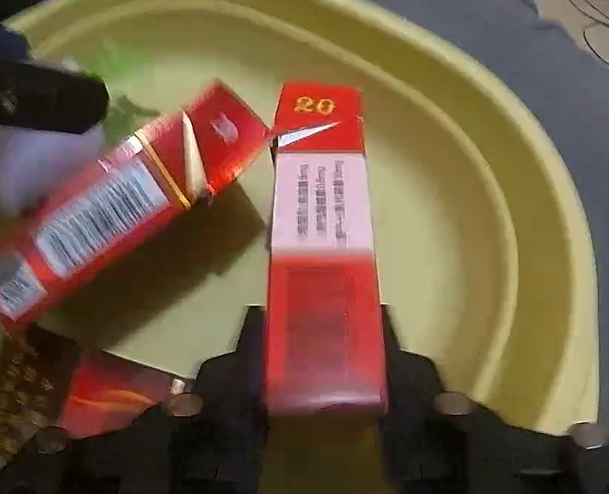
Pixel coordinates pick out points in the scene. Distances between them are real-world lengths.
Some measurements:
The distance of the spot at pixel (457, 104) from the spot at pixel (577, 21) is about 141.2 cm.
A string stretched from the spot at pixel (248, 398) to the spot at pixel (164, 25) would measure 18.5 cm.
From where the picture was taken, the spot at pixel (226, 432) is about 7.8 cm away.
